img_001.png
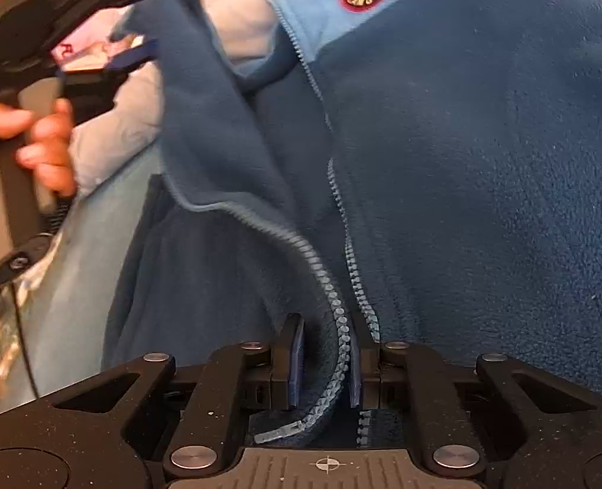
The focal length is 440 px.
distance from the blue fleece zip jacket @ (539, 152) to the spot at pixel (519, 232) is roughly 30 millimetres
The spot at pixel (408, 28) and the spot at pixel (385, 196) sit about 116 millimetres from each other.
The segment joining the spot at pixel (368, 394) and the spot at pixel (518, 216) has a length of 80 millimetres.
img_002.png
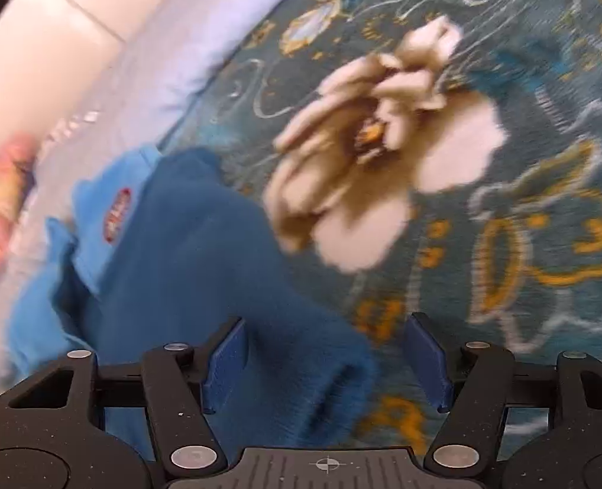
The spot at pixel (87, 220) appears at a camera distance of 431 millimetres.
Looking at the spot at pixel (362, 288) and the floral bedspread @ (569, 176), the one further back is the spot at pixel (362, 288).
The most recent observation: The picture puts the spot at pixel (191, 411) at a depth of 71 millimetres.
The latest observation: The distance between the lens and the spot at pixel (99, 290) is 375 millimetres.
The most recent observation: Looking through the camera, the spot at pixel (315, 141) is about 262 millimetres away.
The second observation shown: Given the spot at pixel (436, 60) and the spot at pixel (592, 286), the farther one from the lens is the spot at pixel (436, 60).
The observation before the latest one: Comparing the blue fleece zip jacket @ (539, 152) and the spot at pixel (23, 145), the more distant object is the spot at pixel (23, 145).
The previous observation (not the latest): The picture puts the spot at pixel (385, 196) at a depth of 180 millimetres.
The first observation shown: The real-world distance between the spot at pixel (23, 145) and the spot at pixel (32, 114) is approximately 19 millimetres.
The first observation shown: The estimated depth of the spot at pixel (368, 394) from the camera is 95 millimetres.
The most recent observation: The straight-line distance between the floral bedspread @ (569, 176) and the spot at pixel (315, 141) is 158 millimetres.
